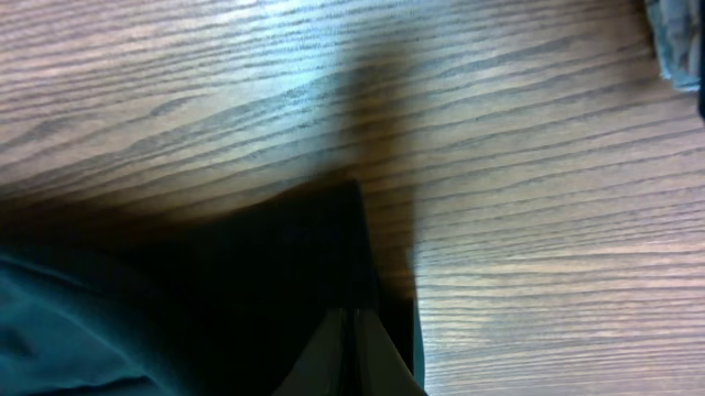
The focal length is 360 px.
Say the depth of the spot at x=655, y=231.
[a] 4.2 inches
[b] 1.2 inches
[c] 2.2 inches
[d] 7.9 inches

d

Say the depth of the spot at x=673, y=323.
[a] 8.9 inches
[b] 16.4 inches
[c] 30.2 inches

a

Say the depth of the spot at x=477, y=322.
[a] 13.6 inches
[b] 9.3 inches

b

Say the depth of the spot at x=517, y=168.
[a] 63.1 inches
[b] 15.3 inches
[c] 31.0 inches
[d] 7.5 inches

d

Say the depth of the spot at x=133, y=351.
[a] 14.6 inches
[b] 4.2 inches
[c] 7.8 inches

c

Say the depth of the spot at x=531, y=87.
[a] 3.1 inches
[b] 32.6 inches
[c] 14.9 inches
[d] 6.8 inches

d

